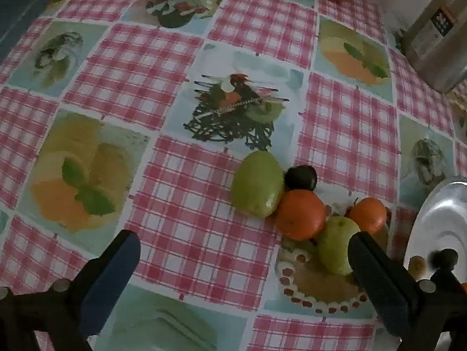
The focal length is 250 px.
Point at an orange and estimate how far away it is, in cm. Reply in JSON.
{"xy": [299, 216], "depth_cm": 17.4}
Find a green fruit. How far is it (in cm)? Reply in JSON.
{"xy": [256, 190], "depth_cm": 17.6}
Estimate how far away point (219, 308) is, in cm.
17.2
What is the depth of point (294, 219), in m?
0.175
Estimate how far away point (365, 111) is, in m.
0.258
